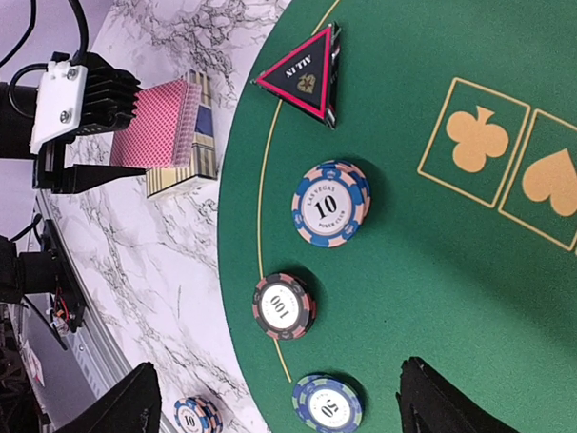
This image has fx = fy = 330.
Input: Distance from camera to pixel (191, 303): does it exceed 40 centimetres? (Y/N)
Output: N
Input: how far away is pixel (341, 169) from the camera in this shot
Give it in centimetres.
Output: 16.3 centimetres
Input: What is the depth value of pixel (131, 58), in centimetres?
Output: 32.4 centimetres
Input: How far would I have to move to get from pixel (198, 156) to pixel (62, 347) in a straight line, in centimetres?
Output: 40.5 centimetres
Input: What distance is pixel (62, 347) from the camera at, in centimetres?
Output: 38.8 centimetres
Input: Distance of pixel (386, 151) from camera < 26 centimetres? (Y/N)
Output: Y
